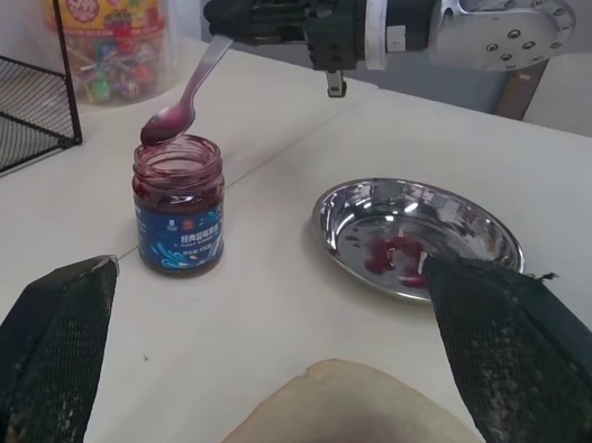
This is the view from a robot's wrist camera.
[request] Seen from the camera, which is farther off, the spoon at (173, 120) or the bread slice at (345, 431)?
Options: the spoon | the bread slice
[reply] the spoon
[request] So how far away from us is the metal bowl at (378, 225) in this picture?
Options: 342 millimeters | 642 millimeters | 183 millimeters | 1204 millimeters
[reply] 342 millimeters
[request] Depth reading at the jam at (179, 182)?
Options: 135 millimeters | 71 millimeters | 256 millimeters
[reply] 256 millimeters
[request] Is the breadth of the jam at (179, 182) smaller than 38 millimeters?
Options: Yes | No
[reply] No
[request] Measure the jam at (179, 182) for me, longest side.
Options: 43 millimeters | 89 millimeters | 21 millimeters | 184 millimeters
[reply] 89 millimeters
